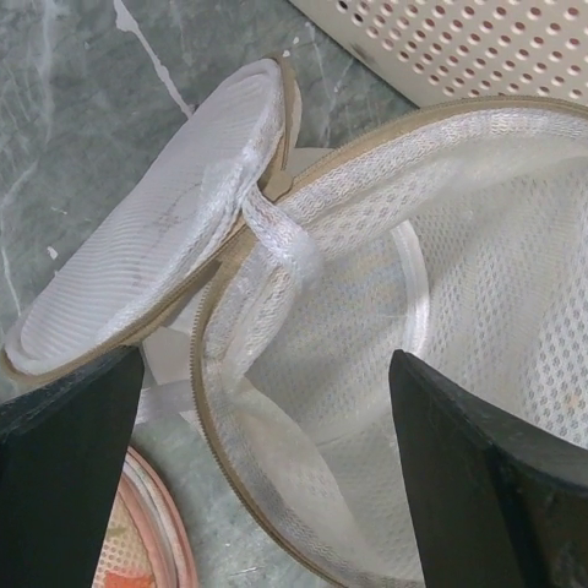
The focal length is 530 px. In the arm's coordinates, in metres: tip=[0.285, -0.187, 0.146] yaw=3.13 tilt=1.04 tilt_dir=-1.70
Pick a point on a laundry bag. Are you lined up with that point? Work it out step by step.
Laundry bag: pixel (246, 262)
Where the gripper would land if lowered straight down: (223, 363)
Offset right in the picture ≈ -0.007 m, after correcting for the viewing angle (in raw pixels, the point is right of the landing spot)
Offset up in the picture ≈ 0.024 m
Picture right, in the arm's axes = (cos(yaw), sin(yaw)) = (cos(3.13), sin(3.13)) = (-1.000, 0.012)
Picture up, in the arm's axes = (-sin(yaw), cos(yaw)) = (-0.012, -1.000)
Move = offset right × picture right + offset up × picture up = -0.007 × (-1.000, 0.012) + 0.024 × (-0.012, -1.000) = (0.007, -0.024) m
Goal = tip + move = (0.285, -0.187) + (0.007, -0.024) = (0.292, -0.211) m
Length of the move = √(0.007² + (-0.024)²) = 0.025 m
Lined up (within 0.02 m)? 0.025 ≥ 0.02, so no
